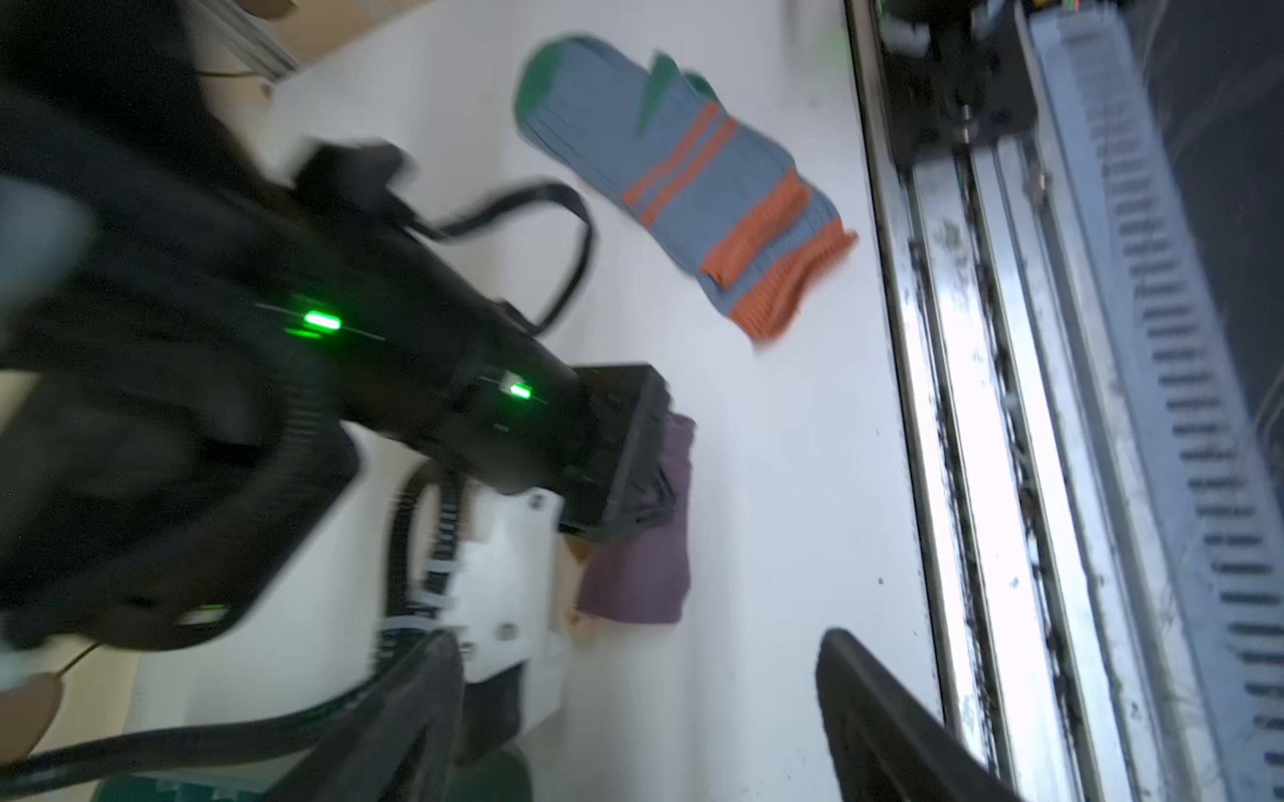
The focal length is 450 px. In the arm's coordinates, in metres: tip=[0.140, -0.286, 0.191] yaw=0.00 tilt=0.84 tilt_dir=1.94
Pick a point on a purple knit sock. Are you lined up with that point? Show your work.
Purple knit sock: at (635, 586)
Going straight down, the gripper lands at: (757, 590)
Error right in the picture ≈ -0.059 m
Error up in the picture ≈ 0.003 m
Picture right, in the arm's axes = (cos(yaw), sin(yaw)) = (cos(0.00), sin(0.00)) = (1.000, 0.000)
Picture up, in the arm's axes = (-sin(yaw), cos(yaw)) = (0.000, 1.000)
Move = error right × picture right + error up × picture up = -0.059 × (1.000, 0.000) + 0.003 × (0.000, 1.000) = (-0.059, 0.003) m
Goal = tip + move = (0.140, -0.286) + (-0.059, 0.003) = (0.081, -0.283) m
Distance to move = √((-0.059)² + 0.003²) = 0.059 m
Lined up (within 0.02 m)? 0.059 ≥ 0.02, so no
